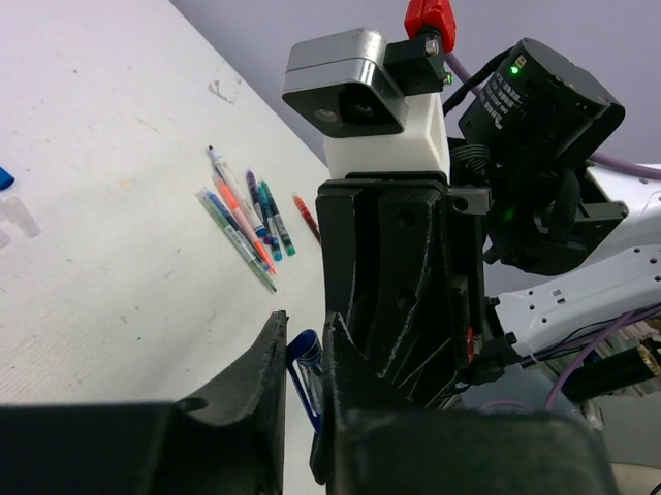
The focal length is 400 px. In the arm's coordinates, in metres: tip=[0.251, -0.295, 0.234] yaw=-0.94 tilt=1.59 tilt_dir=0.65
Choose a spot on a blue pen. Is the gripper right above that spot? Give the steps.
Blue pen: at (304, 351)
Spot straight below the gripper: (120, 461)
Offset right in the image ≈ -0.006 m, after correcting for the viewing angle (in raw pixels, the point is right of the landing spot)
Offset up in the image ≈ -0.018 m, after correcting for the viewing angle (in raw pixels, the point is above the landing spot)
Image right, in the arm's axes = (cos(yaw), sin(yaw)) = (cos(-0.94), sin(-0.94)) = (0.590, -0.808)
Image up, in the arm's axes = (-sin(yaw), cos(yaw)) = (0.808, 0.590)
Move = offset right × image right + offset up × image up = -0.006 × (0.590, -0.808) + (-0.018) × (0.808, 0.590) = (-0.018, -0.006) m
Goal = tip + move = (0.251, -0.295) + (-0.018, -0.006) = (0.233, -0.301) m
Distance to move = √((-0.018)² + (-0.006)²) = 0.019 m
Lined up (within 0.02 m)? 0.019 < 0.02, so yes
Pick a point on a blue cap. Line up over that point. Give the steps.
Blue cap: at (7, 179)
Spot straight below the gripper: (120, 461)
Offset right in the image ≈ -0.155 m
Offset up in the image ≈ 0.175 m
Image right, in the arm's axes = (cos(yaw), sin(yaw)) = (cos(-0.94), sin(-0.94)) = (0.590, -0.808)
Image up, in the arm's axes = (-sin(yaw), cos(yaw)) = (0.808, 0.590)
Move = offset right × image right + offset up × image up = -0.155 × (0.590, -0.808) + 0.175 × (0.808, 0.590) = (0.050, 0.228) m
Goal = tip + move = (0.251, -0.295) + (0.050, 0.228) = (0.301, -0.067) m
Distance to move = √(0.050² + 0.228²) = 0.233 m
Lined up already (within 0.02 m)? 0.233 ≥ 0.02, so no
